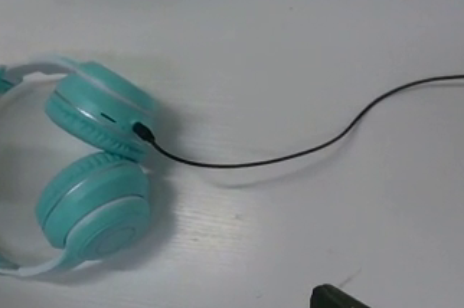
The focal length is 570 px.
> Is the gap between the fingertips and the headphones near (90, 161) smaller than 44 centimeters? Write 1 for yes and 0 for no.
1
